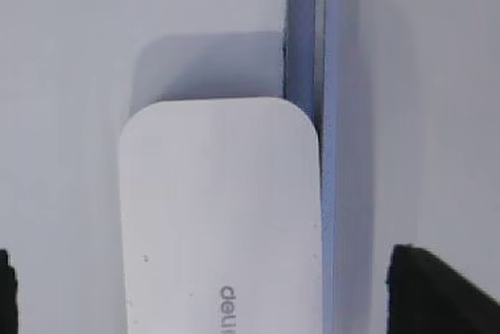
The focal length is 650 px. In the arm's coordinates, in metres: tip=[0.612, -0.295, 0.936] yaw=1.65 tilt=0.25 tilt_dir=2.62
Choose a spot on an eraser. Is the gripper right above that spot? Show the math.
Eraser: pixel (219, 329)
Spot straight below the gripper: (162, 187)
Error right in the image: about 0.017 m
Error up in the image: about -0.043 m
Image right, in the arm's axes = (cos(yaw), sin(yaw)) = (cos(1.65), sin(1.65)) = (-0.079, 0.997)
Image up, in the arm's axes = (-sin(yaw), cos(yaw)) = (-0.997, -0.079)
Move = error right * image right + error up * image up = 0.017 * (-0.079, 0.997) + (-0.043) * (-0.997, -0.079) = (0.042, 0.020) m
Target = tip + move = (0.612, -0.295) + (0.042, 0.020) = (0.654, -0.275) m
Distance to move = sqrt(0.042^2 + 0.020^2) = 0.047 m
Lined up (within 0.02 m)? 0.047 >= 0.02, so no
